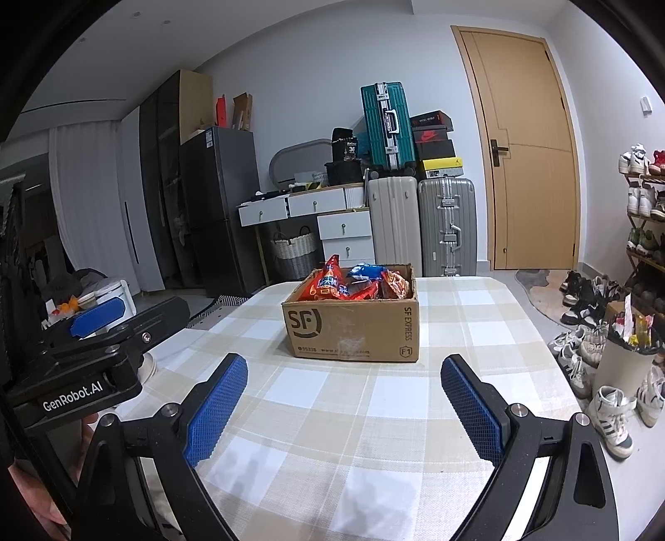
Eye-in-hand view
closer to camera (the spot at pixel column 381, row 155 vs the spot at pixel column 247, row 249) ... spot at pixel column 381, row 155
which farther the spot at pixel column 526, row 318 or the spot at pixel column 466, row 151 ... spot at pixel column 466, row 151
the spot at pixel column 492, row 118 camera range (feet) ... 5.0
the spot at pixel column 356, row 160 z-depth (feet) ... 5.3
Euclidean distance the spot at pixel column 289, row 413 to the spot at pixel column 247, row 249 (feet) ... 6.8
